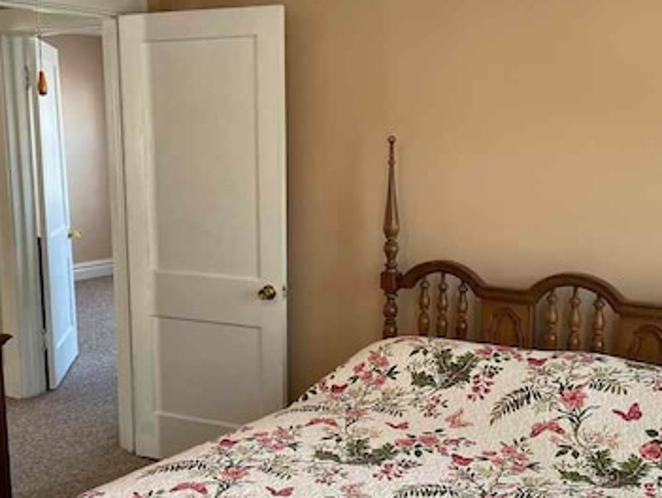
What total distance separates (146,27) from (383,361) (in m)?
1.78

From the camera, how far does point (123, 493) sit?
2.09 meters

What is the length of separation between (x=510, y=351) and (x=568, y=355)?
7.1 inches

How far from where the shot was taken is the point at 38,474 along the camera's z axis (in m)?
3.84

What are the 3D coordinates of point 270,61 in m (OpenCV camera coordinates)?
(-0.24, -0.73, 3.39)

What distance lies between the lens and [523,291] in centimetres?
301

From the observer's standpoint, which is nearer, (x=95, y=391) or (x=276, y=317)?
(x=276, y=317)

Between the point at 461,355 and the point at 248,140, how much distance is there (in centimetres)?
129

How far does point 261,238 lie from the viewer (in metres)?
3.51

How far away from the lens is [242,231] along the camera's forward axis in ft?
11.7

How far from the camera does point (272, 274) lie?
351 centimetres

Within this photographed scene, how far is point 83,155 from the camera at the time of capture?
27.0ft

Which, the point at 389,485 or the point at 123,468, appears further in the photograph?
the point at 123,468

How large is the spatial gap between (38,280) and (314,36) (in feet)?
7.44

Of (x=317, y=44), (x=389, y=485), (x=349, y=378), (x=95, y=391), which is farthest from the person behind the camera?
(x=95, y=391)

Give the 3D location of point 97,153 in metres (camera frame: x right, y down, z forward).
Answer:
(-2.28, -0.93, 8.38)

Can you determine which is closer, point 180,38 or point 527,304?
point 527,304

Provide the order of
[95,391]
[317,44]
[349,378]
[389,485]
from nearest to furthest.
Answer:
[389,485], [349,378], [317,44], [95,391]

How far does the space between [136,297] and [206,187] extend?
2.07ft

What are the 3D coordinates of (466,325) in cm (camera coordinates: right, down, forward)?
(50, 28, 318)

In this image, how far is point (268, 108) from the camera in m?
3.41

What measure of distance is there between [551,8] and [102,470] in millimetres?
2676

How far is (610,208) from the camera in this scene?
2.89 meters
